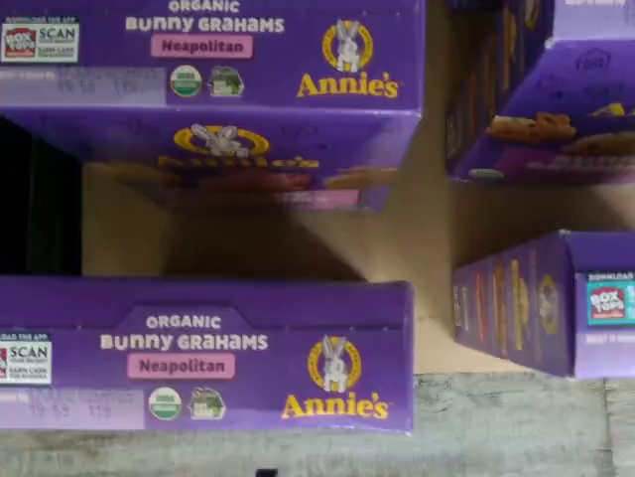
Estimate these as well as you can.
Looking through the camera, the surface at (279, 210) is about 15 in away.
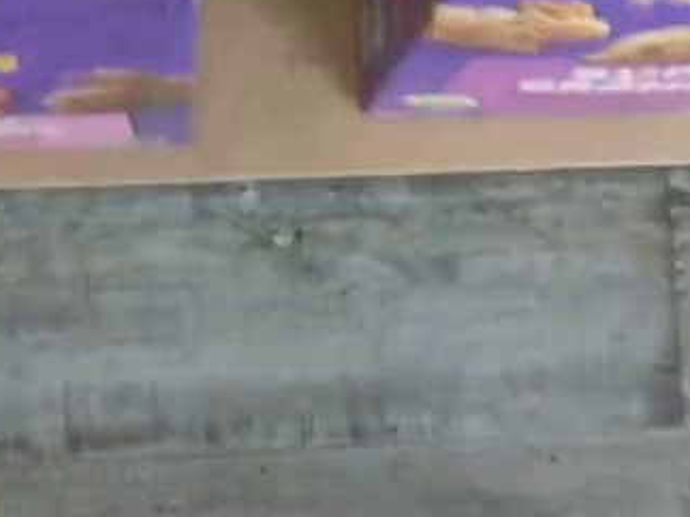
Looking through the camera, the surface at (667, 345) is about 18 in away.
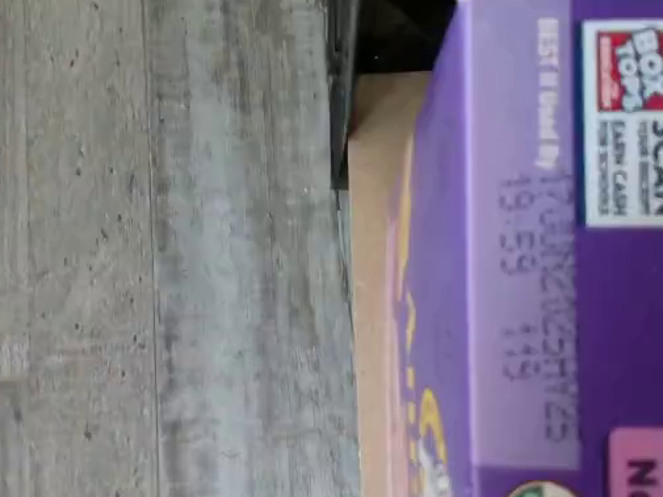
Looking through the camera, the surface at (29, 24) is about 15 in away.
